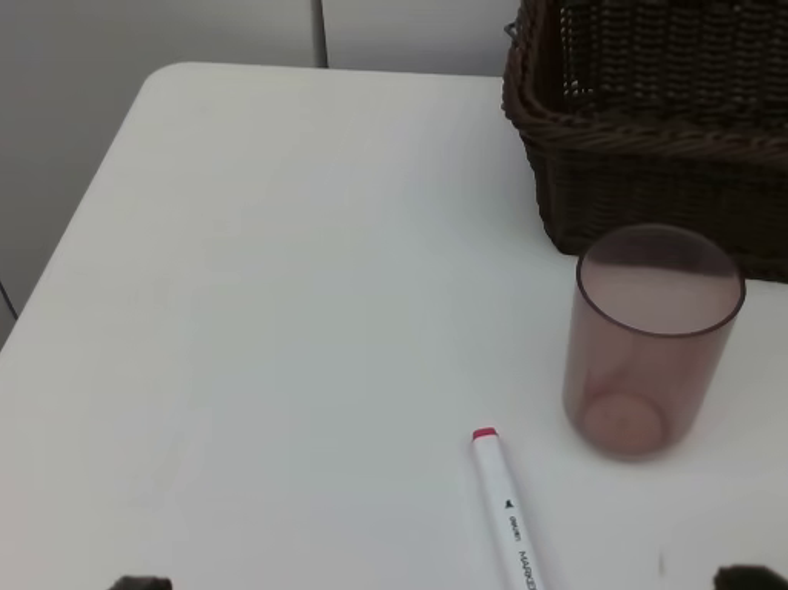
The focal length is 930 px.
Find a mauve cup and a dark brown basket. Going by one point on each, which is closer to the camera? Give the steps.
Mauve cup: at (652, 343), depth ≈ 34.3 cm
Dark brown basket: at (684, 137), depth ≈ 41.2 cm
Comparison: 34.3 < 41.2
Answer: mauve cup
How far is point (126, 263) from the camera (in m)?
0.496
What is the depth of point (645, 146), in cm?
41.0
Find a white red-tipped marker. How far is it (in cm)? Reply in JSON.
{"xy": [526, 573], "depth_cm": 35.9}
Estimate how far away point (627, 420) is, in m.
0.383
